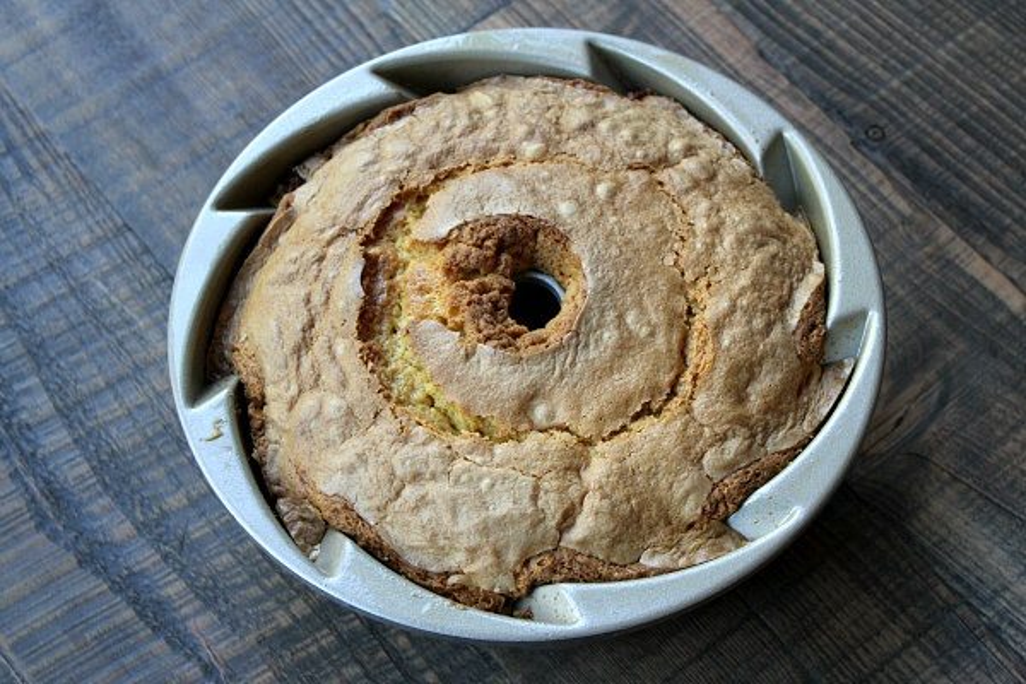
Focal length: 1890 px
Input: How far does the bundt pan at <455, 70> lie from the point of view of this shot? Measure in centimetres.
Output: 72.7 cm
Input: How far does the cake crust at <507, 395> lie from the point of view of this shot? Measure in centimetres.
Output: 64.6 cm
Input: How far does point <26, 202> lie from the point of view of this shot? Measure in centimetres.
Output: 80.9 cm
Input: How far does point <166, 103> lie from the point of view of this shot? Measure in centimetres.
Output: 82.1 cm
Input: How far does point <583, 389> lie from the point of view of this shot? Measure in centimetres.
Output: 64.9 cm
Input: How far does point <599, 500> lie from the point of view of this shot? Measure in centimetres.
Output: 64.6 cm
